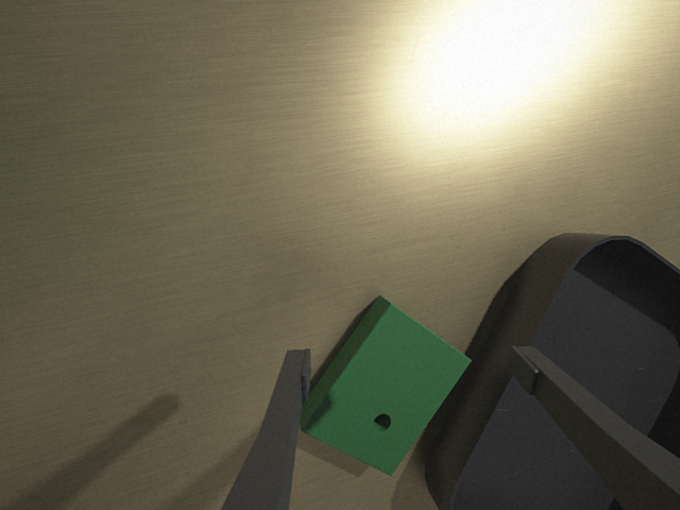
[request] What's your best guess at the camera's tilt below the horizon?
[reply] Approx. 75°
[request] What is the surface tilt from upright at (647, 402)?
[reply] Approx. 90°
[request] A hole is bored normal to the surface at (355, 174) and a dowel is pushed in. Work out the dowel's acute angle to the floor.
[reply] Approx. 90°
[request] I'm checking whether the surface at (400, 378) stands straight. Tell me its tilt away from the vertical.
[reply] Approx. 90°
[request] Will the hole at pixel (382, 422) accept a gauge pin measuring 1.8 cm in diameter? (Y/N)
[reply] N
